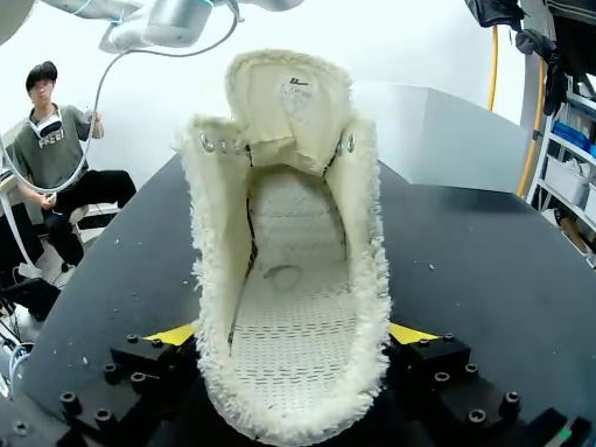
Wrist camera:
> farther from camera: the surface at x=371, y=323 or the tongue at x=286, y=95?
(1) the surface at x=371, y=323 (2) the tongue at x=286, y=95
2
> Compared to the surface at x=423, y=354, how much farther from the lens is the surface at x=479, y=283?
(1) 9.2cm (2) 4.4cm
1
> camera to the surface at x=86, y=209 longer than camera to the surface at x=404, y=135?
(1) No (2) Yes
2
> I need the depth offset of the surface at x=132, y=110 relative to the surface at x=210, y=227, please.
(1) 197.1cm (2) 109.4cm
2
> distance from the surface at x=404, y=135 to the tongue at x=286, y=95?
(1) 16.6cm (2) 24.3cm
2
